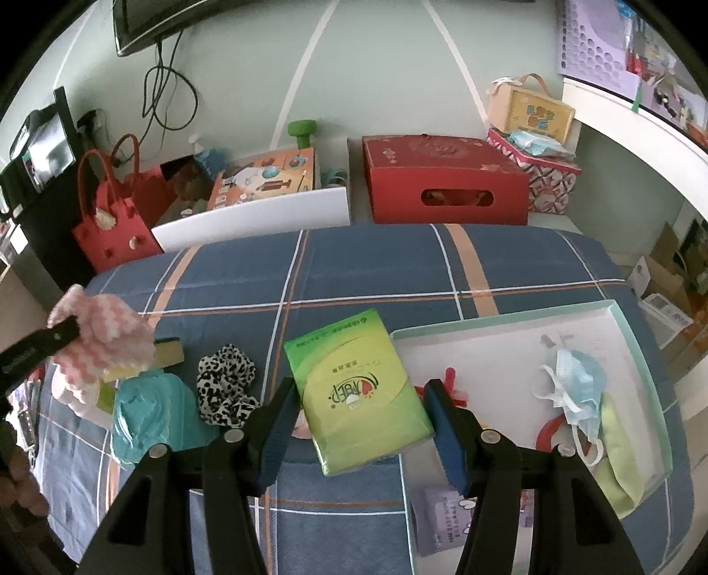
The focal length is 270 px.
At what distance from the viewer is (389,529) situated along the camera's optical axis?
161mm

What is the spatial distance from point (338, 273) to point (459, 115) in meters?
0.58

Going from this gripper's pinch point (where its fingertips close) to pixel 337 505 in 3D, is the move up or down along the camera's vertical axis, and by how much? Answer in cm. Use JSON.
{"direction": "down", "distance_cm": 11.7}

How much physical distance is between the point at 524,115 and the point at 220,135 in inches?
30.34

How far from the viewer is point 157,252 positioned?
465 millimetres

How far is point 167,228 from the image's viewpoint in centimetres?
42.4

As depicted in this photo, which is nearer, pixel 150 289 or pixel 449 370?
pixel 449 370

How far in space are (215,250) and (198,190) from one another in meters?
0.34

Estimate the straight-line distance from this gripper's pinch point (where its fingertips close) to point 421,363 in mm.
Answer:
128

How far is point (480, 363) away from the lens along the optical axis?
238 millimetres

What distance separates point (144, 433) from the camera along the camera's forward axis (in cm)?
13.7

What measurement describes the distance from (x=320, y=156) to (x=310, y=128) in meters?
0.10

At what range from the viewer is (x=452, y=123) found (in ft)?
1.82

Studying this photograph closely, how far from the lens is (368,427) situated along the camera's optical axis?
0.318ft

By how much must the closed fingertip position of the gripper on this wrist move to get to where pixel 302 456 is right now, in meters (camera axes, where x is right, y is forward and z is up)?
(-0.048, 0.075, -0.085)

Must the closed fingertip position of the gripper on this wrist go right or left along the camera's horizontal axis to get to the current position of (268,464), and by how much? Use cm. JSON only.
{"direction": "left", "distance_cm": 3.0}

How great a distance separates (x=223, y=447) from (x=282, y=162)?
1.862 ft

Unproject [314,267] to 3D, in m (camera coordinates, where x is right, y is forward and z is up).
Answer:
(-0.056, 0.345, 0.057)

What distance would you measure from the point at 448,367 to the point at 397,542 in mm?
163

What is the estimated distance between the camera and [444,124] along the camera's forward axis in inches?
22.05

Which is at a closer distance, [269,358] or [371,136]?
[269,358]

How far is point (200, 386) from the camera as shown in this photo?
7.57 inches

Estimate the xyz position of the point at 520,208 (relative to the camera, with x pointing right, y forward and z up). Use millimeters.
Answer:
(335, 463, 214)

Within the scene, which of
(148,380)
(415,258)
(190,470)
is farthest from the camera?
(415,258)

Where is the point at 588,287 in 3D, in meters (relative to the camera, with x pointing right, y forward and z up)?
(0.327, 0.284, 0.035)

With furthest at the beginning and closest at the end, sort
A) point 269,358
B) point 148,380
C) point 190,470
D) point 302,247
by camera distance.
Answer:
point 302,247 > point 269,358 > point 148,380 > point 190,470

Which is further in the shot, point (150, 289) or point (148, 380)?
point (150, 289)
